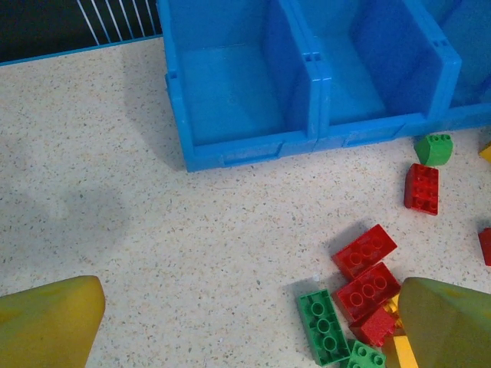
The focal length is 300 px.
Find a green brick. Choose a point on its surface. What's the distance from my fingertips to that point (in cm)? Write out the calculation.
Where the fingertips would meet: at (249, 293), depth ≈ 9.3 cm
Green brick: at (326, 337), depth ≈ 28.5 cm
Forward = object depth - fingertip depth = 28.5 - 9.3 = 19.2 cm
Right of the fingertips ≈ 7.7 cm
Down from the fingertips ≈ 11.4 cm
Total distance = √(forward² + right² + down²) = √(19.2² + 7.7² + 11.4²) = 23.6 cm
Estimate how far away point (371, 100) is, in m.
0.437
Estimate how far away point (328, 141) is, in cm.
35.8
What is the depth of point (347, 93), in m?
0.440
